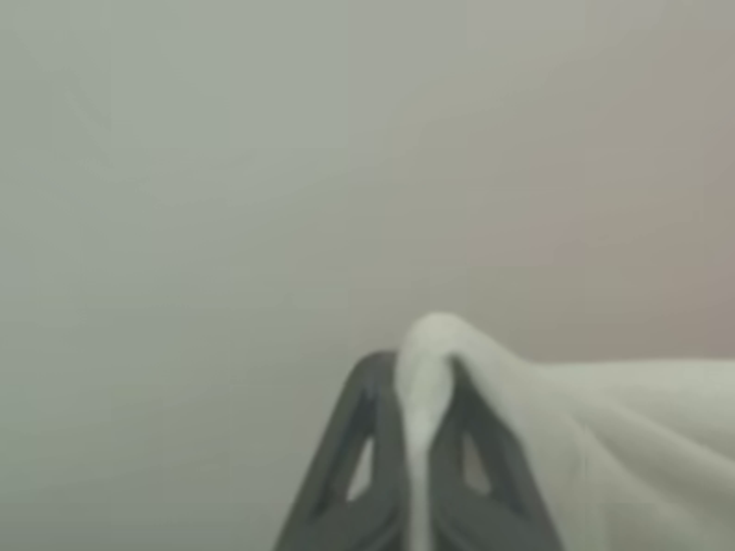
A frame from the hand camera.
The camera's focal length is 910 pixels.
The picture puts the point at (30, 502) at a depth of 37.8 centimeters.
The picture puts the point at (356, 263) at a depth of 30.8 centimeters.
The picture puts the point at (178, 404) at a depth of 34.7 centimeters.
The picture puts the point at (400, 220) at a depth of 29.8 centimeters.
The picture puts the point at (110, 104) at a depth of 28.9 centimeters.
